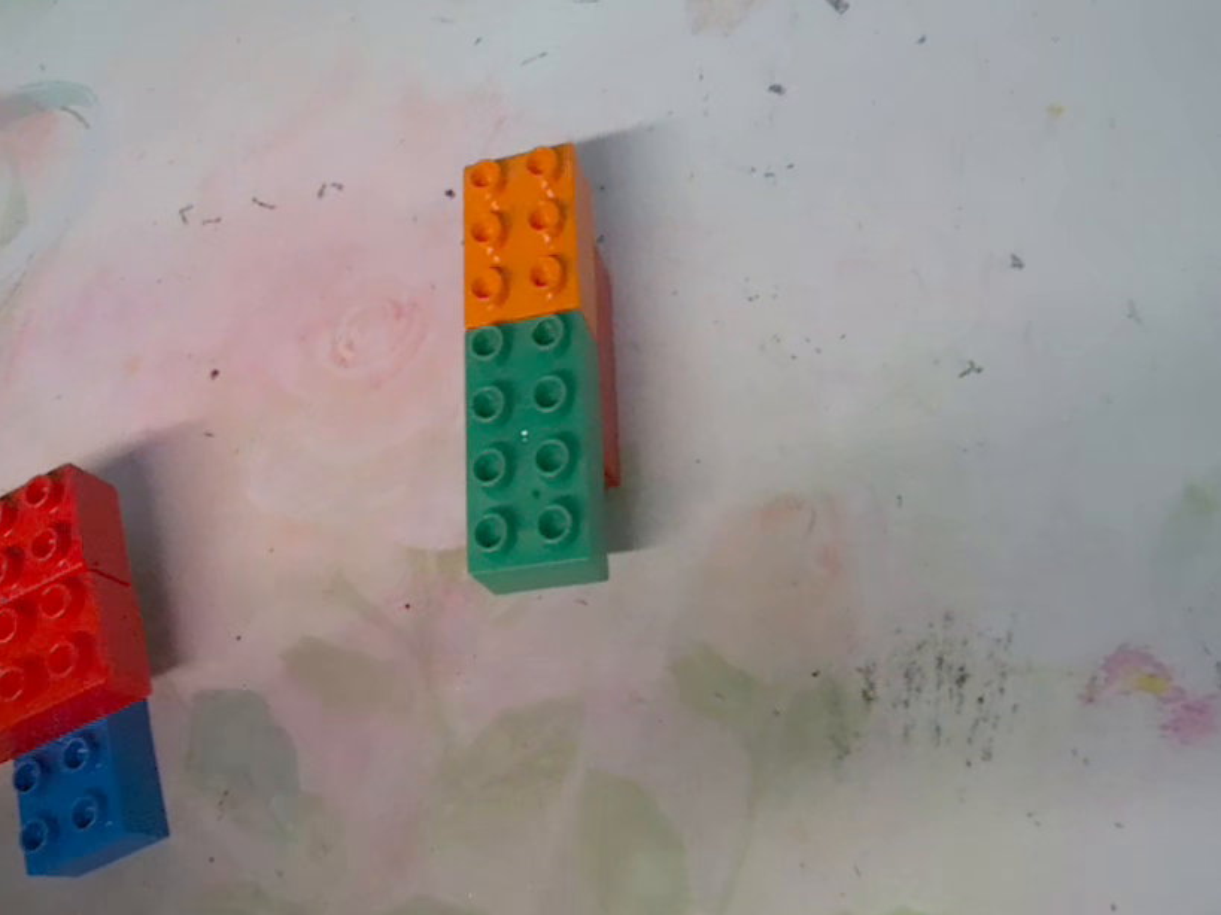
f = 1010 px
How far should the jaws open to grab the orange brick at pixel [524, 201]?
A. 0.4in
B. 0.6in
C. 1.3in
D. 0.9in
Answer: C. 1.3in
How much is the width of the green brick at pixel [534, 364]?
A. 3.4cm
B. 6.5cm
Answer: A. 3.4cm
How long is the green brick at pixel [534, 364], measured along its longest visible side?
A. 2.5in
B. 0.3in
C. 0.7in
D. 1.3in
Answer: A. 2.5in
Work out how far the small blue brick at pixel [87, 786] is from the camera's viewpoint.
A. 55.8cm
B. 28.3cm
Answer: B. 28.3cm
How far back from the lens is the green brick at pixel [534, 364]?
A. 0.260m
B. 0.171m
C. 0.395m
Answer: A. 0.260m
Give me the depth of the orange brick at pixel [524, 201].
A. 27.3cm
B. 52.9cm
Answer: A. 27.3cm
